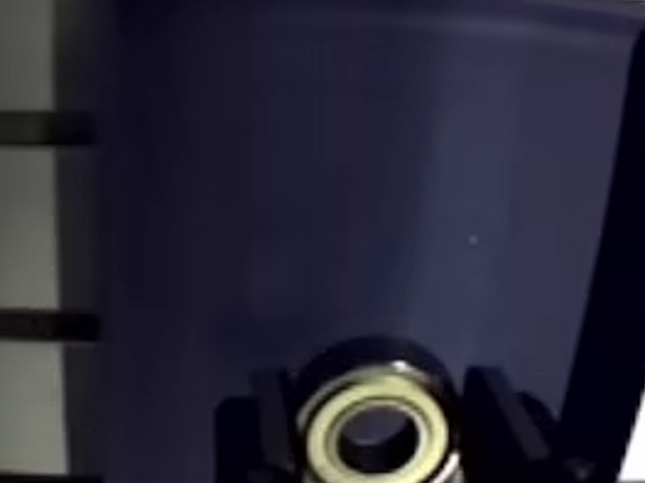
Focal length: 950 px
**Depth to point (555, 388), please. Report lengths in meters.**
0.238 m

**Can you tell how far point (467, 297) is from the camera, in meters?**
0.225 m

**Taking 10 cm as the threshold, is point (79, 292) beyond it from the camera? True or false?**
true

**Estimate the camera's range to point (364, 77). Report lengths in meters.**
0.202 m

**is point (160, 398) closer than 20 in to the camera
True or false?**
true

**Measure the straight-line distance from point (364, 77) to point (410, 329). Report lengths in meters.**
0.063 m

